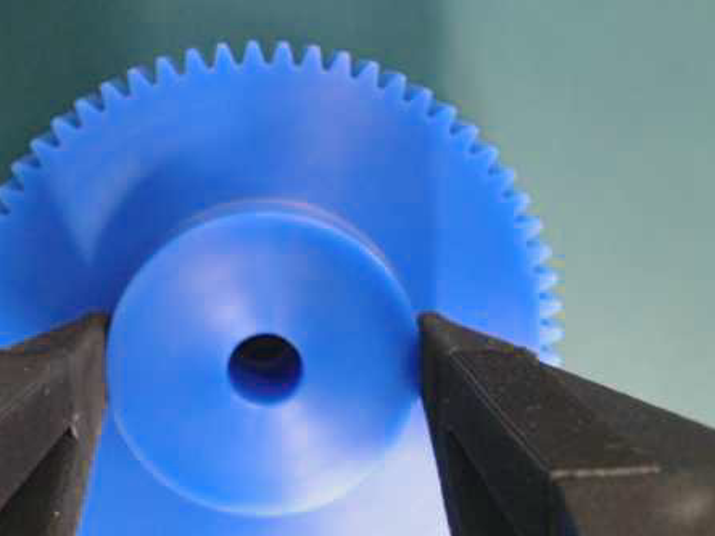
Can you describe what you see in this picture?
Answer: A blue plastic gear with a raised round hub and a hole in its centre is between two dark gripper jaws, above a blurry greenish surface.
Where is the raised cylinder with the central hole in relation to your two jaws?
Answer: It is between the two jaws.
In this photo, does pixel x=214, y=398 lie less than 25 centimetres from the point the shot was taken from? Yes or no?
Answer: yes
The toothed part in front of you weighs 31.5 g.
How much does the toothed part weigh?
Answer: 31.5 g
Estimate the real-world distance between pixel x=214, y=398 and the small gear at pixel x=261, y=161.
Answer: A straight line from pixel x=214, y=398 to the small gear at pixel x=261, y=161 would be 3.8 centimetres long.
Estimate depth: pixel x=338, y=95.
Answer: Seen from the camera, pixel x=338, y=95 lies at a depth of 16.3 centimetres.
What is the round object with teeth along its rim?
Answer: A gear
